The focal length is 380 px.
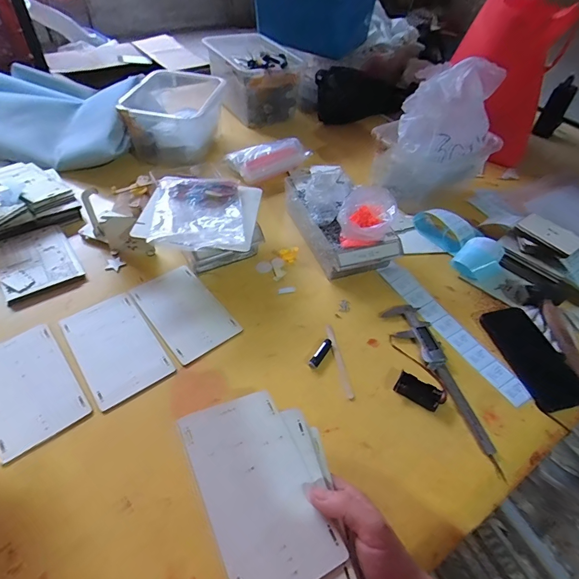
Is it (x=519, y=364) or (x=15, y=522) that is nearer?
(x=15, y=522)

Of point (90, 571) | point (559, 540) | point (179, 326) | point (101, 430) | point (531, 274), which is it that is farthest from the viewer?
point (559, 540)

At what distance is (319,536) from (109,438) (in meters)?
0.27

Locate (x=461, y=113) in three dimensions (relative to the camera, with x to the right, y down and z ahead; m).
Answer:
(0.324, -0.332, 0.712)

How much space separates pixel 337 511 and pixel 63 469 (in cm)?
30.4

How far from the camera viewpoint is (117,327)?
0.55 metres

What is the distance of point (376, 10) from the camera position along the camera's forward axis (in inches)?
45.59

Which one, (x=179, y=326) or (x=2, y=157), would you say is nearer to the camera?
(x=179, y=326)

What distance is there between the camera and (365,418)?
18.93 inches

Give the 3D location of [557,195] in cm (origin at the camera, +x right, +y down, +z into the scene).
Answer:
(53.2, -18.7, 75.1)

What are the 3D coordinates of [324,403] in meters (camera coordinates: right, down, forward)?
(0.046, 0.148, 0.490)

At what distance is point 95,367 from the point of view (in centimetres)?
50.1

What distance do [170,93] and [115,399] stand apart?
0.80 metres

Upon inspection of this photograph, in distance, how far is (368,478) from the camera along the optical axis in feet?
1.44

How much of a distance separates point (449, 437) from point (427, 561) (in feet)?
0.45

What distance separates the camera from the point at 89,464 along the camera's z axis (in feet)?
1.39

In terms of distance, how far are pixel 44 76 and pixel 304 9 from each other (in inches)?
27.34

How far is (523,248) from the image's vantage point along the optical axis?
670mm

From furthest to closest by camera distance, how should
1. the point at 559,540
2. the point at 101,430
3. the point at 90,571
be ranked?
the point at 559,540, the point at 101,430, the point at 90,571

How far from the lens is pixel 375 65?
1.25 metres

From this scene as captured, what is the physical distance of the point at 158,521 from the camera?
0.39 meters

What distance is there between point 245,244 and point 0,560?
43.8cm

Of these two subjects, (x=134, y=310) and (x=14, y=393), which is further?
(x=134, y=310)
